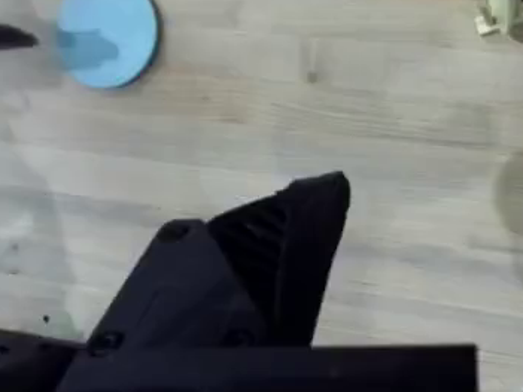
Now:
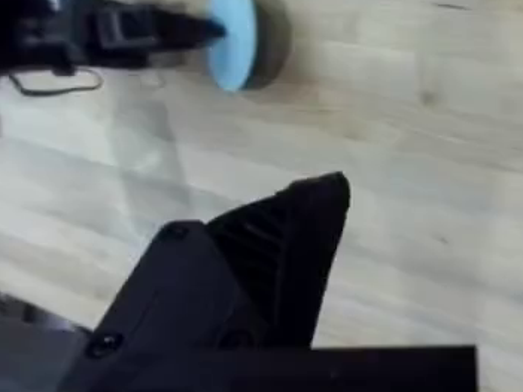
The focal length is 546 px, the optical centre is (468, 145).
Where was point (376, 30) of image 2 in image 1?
[258, 16]
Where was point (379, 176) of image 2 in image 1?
[265, 157]
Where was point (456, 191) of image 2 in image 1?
[343, 163]
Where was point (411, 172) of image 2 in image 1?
[298, 149]
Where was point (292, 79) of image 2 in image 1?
[170, 68]
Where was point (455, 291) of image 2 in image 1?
[346, 261]
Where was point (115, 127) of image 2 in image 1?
out of view
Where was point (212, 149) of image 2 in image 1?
[77, 147]
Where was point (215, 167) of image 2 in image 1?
[81, 165]
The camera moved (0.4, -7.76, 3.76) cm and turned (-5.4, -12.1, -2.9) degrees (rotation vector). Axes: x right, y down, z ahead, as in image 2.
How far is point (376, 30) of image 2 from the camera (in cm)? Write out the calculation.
Match in image 1: (258, 16)
Lens distortion: small
Without the rotation = (258, 16) rotated by (5.4, 12.1, 2.9) degrees = (386, -39)
Shift in y = -39 − 30 = -69 px
Pixels from centre = -39 − 145 = -184 px
Depth = (focal length × move down − pixels from centre × move ahead) / shift = (546 × (-7.76) − (-184) × 3.76) / (-69) = (-4236.96 − (-691.84)) / (-69) = -3545.12 / (-69) = 51.4 cm
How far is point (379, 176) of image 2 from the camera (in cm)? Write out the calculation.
Match in image 1: (265, 157)
Lens distortion: small
Without the rotation = (265, 157) rotated by (5.4, 12.1, 2.9) degrees = (389, 99)
Shift in y = 99 − 176 = -77 px
Pixels from centre = 99 − 145 = -46 px
Depth = (focal length × move down − pixels from centre × move ahead) / shift = (546 × (-7.76) − (-46) × 3.76) / (-77) = (-4236.96 − (-172.96)) / (-77) = -4064 / (-77) = 52.8 cm
